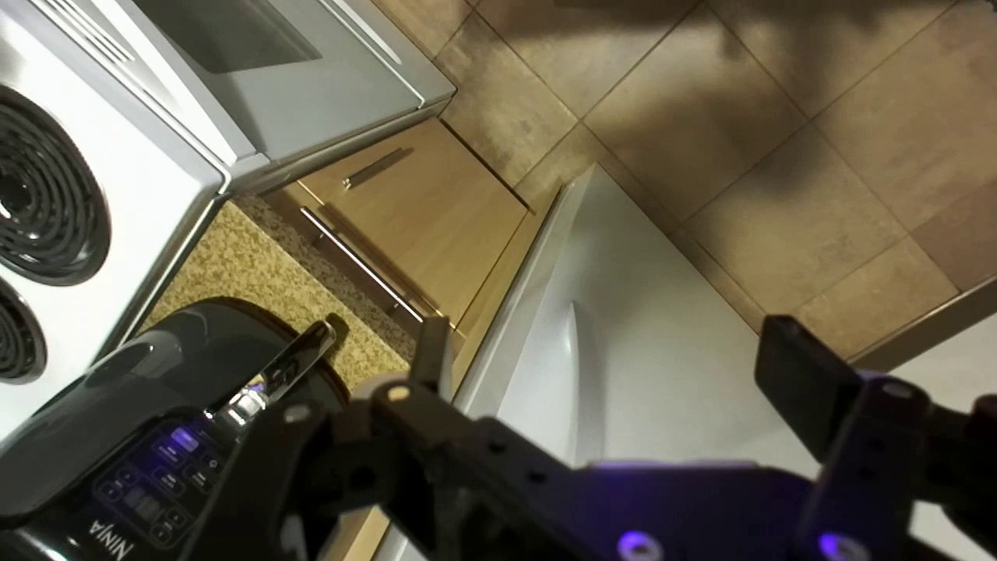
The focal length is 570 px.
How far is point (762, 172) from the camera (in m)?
1.27
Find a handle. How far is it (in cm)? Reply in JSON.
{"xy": [306, 211], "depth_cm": 72.3}
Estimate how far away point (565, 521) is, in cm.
7.3
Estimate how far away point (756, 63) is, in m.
1.20
